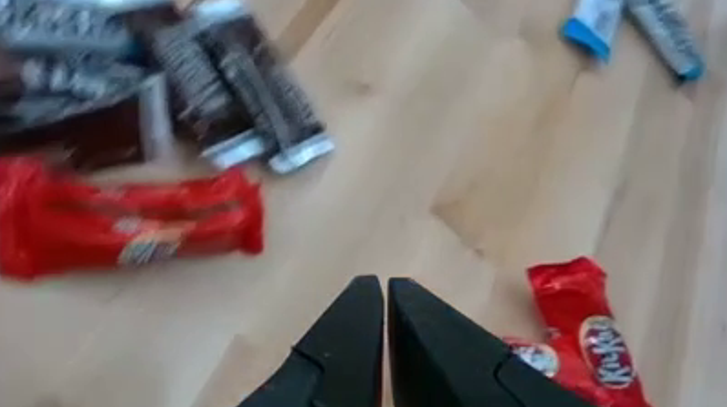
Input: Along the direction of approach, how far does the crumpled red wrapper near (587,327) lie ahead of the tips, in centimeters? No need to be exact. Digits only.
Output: 12
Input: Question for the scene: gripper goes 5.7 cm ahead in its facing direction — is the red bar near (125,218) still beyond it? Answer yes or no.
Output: yes
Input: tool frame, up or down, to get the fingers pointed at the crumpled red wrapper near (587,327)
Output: down
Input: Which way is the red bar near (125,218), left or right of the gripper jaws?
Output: left
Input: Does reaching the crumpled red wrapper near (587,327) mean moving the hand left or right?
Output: right
